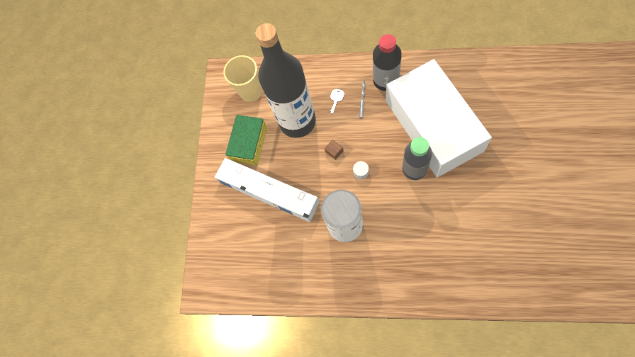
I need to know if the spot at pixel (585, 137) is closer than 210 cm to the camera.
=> yes
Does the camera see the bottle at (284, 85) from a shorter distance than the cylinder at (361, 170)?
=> yes
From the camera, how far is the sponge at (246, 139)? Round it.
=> Measured from the camera, the sponge at (246, 139) is 95 cm away.
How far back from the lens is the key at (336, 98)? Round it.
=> In this image, the depth of the key at (336, 98) is roughly 99 cm.
